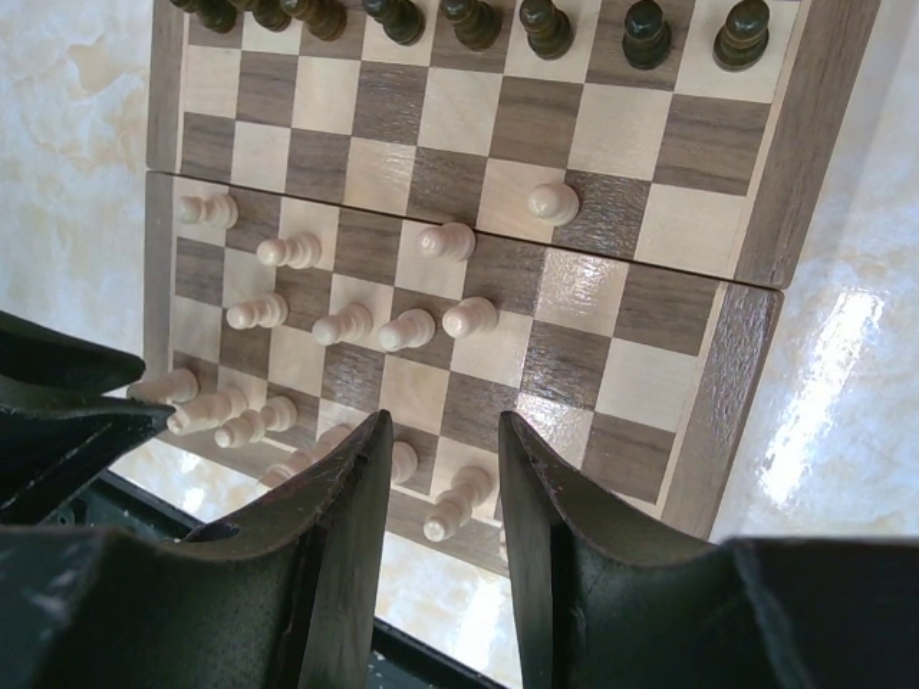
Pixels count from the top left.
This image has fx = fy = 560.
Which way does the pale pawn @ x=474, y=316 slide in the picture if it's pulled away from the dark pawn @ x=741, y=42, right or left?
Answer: left
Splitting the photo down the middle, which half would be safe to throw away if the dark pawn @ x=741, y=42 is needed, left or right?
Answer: left
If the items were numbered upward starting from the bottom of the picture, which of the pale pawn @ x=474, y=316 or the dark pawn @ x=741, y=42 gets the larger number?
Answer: the dark pawn
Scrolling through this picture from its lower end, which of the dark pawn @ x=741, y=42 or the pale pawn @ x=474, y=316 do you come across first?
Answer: the pale pawn
